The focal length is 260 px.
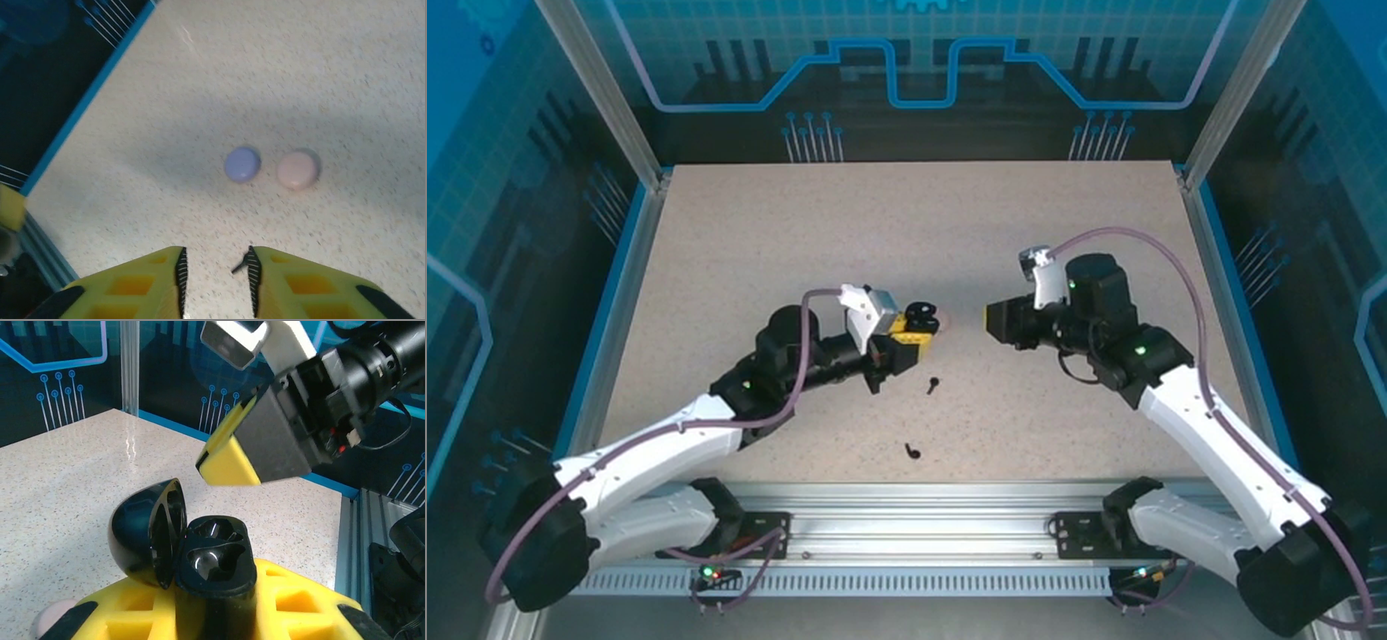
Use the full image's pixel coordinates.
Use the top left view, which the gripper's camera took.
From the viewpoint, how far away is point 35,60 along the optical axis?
0.626 metres

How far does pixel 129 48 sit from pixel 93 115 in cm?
21.4

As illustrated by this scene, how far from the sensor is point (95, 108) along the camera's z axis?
0.646 meters

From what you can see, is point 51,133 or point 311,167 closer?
point 311,167

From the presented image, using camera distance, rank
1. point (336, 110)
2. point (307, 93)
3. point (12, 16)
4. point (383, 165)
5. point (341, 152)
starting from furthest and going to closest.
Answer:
1. point (12, 16)
2. point (307, 93)
3. point (336, 110)
4. point (341, 152)
5. point (383, 165)

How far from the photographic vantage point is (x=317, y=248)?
28.0 centimetres

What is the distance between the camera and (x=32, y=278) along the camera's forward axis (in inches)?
17.82

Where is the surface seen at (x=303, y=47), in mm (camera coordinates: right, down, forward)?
(143, -182, 409)

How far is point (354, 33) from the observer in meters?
0.376

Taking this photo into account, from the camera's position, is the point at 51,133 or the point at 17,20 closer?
the point at 17,20

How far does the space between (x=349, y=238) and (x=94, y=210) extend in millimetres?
422

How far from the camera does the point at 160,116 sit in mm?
508

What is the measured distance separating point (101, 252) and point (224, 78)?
367 millimetres

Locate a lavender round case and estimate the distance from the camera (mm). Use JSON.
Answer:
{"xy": [242, 164], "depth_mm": 348}

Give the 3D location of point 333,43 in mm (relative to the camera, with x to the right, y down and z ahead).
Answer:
(179, -178, 386)

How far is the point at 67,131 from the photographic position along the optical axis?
0.679 metres

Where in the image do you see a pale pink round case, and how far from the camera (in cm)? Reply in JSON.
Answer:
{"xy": [298, 168], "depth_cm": 30.8}

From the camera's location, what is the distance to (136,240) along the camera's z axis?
40.5cm

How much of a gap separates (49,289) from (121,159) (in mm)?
255
